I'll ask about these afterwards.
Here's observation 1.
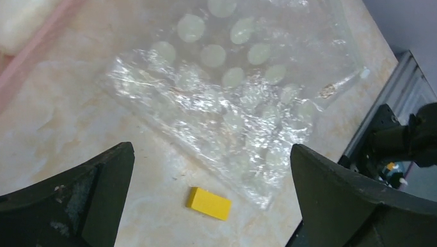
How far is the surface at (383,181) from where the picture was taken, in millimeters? 524 millimetres
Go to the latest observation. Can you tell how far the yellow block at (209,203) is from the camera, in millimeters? 323 millimetres
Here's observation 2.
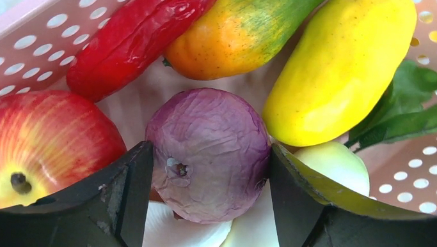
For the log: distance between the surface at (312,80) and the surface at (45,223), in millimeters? 142 millimetres
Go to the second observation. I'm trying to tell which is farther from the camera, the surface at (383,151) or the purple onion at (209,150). The surface at (383,151)
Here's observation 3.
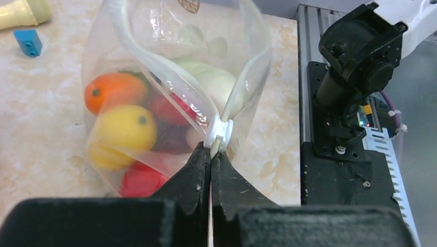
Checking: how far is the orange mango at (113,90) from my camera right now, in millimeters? 176 millimetres
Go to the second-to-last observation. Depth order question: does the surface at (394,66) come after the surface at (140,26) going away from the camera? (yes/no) Yes
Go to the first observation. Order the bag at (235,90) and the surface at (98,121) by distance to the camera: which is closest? The surface at (98,121)
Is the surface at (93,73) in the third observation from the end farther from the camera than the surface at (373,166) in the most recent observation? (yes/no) No
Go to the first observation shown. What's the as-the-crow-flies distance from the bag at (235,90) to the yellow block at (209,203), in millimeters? 156 millimetres
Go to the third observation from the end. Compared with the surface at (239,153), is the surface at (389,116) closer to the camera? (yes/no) No
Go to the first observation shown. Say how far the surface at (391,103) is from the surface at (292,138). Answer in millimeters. 310 millimetres
